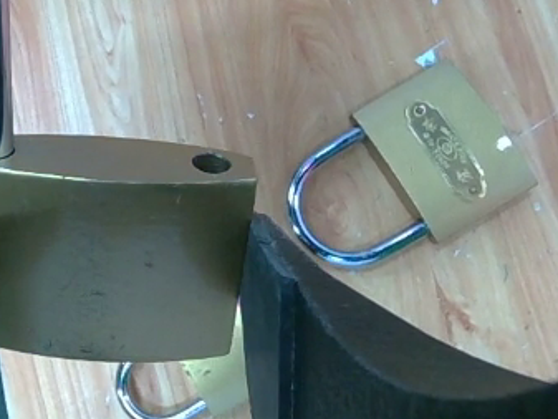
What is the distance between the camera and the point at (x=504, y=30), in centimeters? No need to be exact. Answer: around 35 cm
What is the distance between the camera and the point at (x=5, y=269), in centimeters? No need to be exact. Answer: around 13 cm
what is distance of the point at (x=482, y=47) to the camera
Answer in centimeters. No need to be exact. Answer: around 35 cm
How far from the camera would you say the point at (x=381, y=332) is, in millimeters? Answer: around 92 mm
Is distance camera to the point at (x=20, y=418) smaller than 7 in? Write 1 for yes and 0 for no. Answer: 0
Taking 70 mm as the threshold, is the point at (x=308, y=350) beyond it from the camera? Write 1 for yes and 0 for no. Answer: 1
